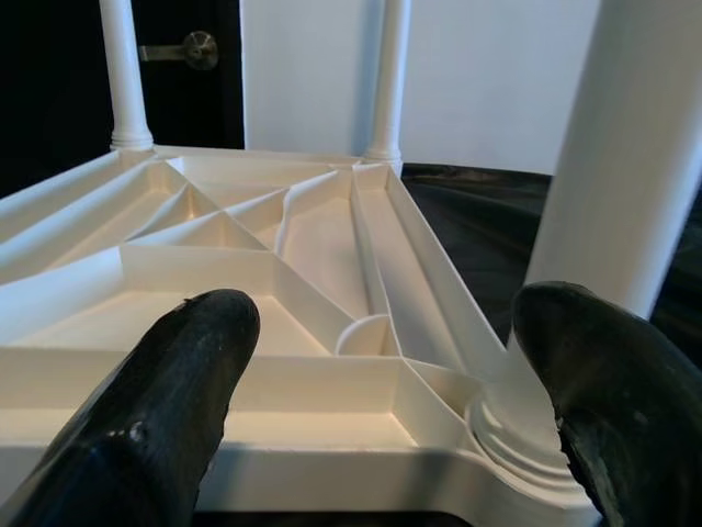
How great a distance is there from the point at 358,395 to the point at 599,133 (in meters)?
0.149

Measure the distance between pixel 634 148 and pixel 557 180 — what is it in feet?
0.078

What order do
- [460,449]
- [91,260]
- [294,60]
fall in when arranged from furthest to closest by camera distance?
[294,60], [91,260], [460,449]

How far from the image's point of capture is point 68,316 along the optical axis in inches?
10.57

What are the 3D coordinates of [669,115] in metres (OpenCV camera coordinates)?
(0.078, -0.034, 0.107)

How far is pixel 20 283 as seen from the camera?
244 mm

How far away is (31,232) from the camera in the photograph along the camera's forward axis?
0.319 m

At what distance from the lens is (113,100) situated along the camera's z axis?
548 mm

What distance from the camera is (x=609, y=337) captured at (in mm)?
72

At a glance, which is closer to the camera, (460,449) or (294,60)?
(460,449)

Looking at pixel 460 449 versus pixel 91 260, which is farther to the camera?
pixel 91 260

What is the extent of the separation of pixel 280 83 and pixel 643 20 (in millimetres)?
665

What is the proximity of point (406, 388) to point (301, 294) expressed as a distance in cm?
10.2

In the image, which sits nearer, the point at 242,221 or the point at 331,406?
the point at 331,406

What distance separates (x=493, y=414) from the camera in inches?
6.23

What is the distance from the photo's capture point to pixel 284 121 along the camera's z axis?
2.392 feet

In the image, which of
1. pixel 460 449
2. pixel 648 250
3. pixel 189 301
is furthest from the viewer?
pixel 460 449

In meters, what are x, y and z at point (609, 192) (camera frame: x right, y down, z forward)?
(0.070, -0.017, 0.119)

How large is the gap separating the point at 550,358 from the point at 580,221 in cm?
5.5

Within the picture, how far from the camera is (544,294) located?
0.303 feet

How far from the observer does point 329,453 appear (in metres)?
0.164

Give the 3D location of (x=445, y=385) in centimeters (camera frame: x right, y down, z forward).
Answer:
(4.2, 5.8, 19.2)

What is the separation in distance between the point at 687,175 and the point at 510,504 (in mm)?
120
